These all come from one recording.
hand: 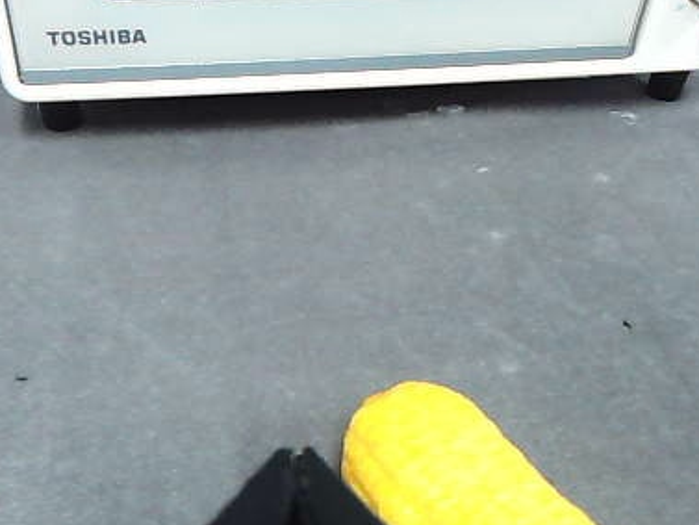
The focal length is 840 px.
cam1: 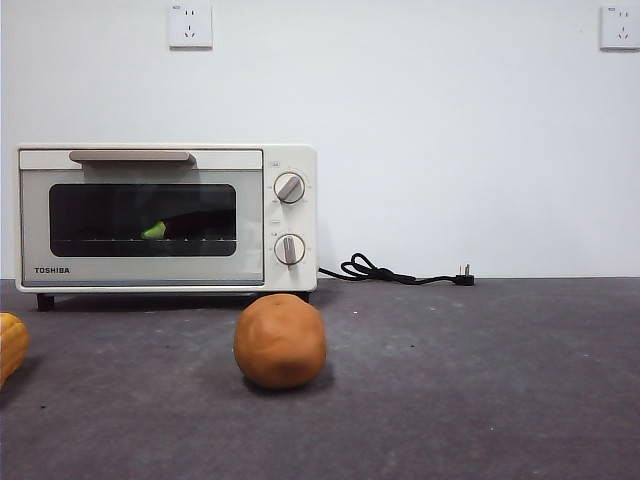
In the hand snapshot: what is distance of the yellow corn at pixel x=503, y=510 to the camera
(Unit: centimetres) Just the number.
19.6
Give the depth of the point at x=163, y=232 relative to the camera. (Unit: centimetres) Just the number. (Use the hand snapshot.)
34.7
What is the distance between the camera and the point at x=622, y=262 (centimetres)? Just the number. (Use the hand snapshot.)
35.3
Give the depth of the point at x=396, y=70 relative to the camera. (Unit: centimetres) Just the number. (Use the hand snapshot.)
40.1
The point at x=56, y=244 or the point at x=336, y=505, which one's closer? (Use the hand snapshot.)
point at x=336, y=505
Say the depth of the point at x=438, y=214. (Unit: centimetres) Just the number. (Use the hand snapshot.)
37.2
